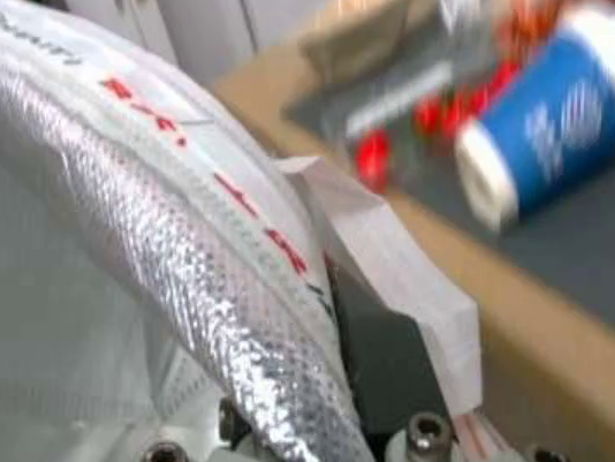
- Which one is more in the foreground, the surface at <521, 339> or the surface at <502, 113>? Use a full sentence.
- When the surface at <521, 339> and the surface at <502, 113> are compared by distance to the camera, the closer is the surface at <521, 339>.
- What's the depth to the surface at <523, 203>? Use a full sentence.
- Relative to the camera, the surface at <523, 203> sits at a depth of 43.1 centimeters.
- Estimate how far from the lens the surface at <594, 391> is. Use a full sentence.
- The surface at <594, 391> lies at roughly 31.0 centimeters from the camera.
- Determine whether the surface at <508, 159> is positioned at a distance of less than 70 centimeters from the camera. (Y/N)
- Y
